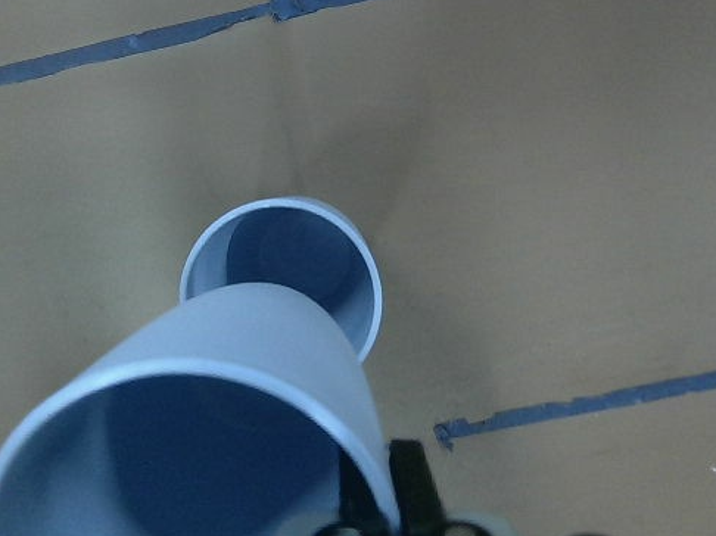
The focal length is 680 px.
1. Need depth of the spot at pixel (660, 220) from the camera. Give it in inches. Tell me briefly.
The spot at pixel (660, 220) sits 14.1 in from the camera.
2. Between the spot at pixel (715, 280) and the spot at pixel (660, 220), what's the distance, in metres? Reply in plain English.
Straight-line distance, the spot at pixel (715, 280) to the spot at pixel (660, 220): 0.044 m.
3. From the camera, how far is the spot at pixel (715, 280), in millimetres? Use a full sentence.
The spot at pixel (715, 280) appears at a camera distance of 365 mm.
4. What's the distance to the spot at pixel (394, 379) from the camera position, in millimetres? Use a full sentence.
From the viewpoint of this photo, the spot at pixel (394, 379) is 375 mm away.
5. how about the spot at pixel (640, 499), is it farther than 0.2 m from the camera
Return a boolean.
True
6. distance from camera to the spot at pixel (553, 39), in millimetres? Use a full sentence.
The spot at pixel (553, 39) lies at roughly 340 mm from the camera.
